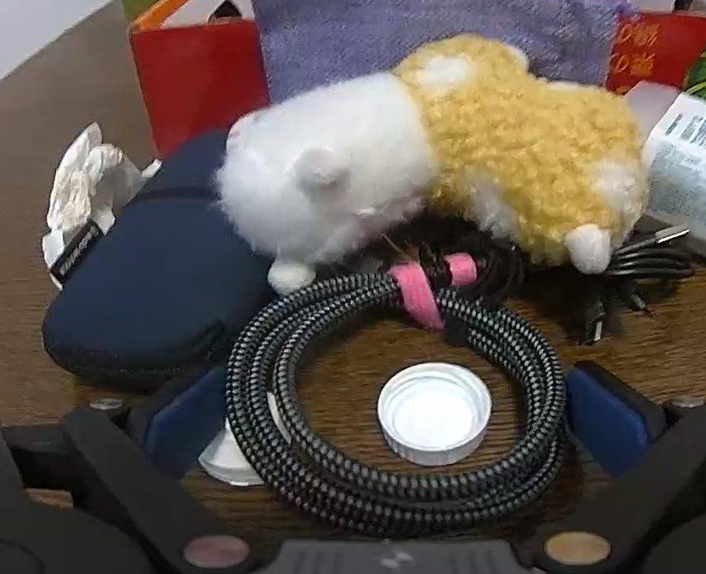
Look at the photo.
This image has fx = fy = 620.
How much further from the lens than pixel (203, 336) is pixel (676, 74)? (Unit: millimeters) Number only.

73

Can you tell how far pixel (556, 227) is from the camera? (Unit: millimeters) Number only.

163

how far away is pixel (415, 267) from the camera in this shot
(Unit: millimeters) Number only.

187

